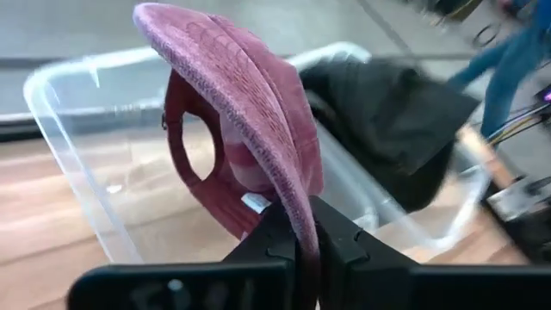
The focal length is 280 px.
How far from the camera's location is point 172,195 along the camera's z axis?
35.6 cm

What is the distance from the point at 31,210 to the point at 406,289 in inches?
16.21

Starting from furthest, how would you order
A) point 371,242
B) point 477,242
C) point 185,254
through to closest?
point 477,242 > point 185,254 > point 371,242

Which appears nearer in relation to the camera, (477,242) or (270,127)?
(270,127)

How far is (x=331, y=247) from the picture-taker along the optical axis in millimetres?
70

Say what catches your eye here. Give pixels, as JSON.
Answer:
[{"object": "maroon cap", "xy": [230, 129]}]

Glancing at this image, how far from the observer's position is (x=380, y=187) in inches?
14.40

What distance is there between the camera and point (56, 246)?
11.97 inches

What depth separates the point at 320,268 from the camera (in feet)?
0.258

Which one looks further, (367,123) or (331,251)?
(367,123)

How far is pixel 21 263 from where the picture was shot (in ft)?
0.932

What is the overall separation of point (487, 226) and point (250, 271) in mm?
695

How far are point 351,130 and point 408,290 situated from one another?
1.133ft

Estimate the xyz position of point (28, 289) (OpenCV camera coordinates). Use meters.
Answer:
(-0.247, 0.131, 0.274)

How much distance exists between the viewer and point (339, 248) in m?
0.066

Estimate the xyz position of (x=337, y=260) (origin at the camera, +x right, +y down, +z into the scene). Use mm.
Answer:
(14, 24, 66)

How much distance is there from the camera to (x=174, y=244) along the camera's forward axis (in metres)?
0.322

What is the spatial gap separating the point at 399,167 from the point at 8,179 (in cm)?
47.1
